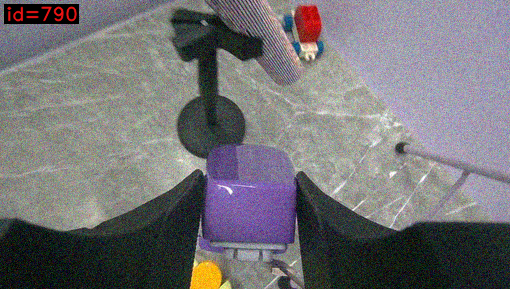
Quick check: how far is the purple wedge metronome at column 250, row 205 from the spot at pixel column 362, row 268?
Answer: 0.065 m.
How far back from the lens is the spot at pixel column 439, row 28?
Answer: 0.358 m.
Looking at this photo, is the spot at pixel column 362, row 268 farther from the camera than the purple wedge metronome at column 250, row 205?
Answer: No.
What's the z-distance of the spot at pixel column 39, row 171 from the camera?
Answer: 0.374 m.
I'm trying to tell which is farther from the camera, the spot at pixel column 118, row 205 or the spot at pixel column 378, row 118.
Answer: The spot at pixel column 378, row 118.
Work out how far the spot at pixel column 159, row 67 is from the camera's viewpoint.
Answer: 0.457 m.
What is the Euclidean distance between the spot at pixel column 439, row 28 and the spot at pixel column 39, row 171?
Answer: 0.602 m.
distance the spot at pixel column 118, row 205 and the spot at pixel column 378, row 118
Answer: 0.456 m.
